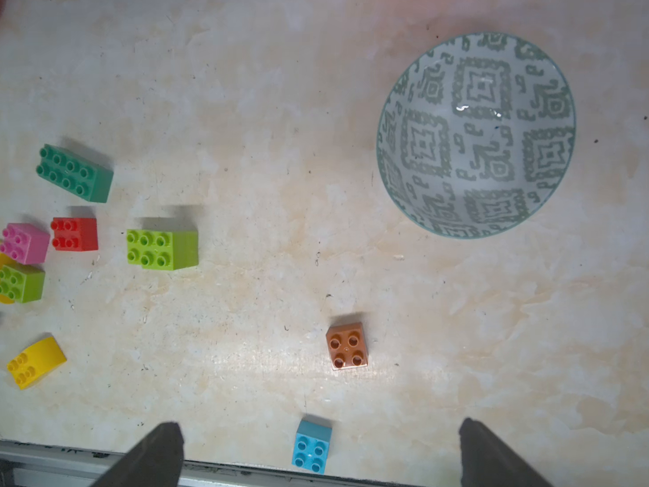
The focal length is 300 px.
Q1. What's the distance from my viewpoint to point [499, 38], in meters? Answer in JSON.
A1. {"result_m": 0.183}

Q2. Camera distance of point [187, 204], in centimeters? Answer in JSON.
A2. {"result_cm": 29.2}

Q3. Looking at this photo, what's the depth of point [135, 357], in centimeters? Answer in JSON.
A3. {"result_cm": 32.0}

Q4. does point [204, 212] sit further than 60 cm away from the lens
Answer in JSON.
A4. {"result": false}

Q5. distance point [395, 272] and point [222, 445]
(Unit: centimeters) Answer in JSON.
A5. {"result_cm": 24.9}

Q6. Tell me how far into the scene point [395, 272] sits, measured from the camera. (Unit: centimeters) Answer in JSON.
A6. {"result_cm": 25.9}

